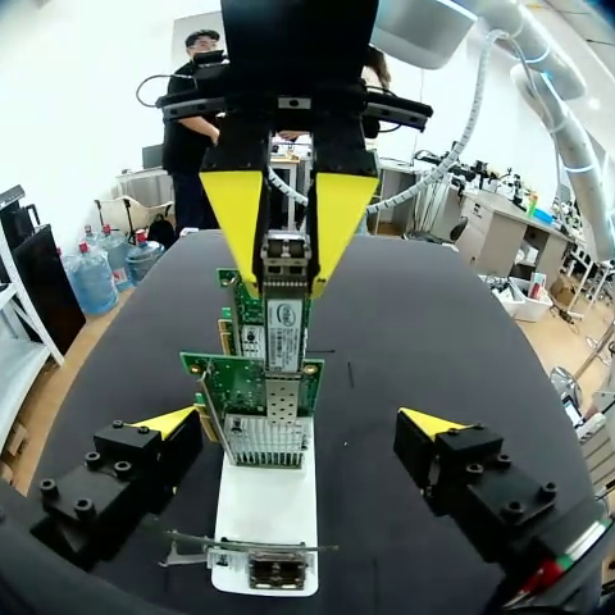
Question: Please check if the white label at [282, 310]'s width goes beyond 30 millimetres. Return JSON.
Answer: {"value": false}

